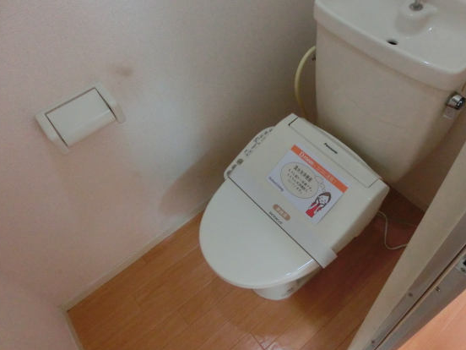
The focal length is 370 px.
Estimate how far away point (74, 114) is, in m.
0.842
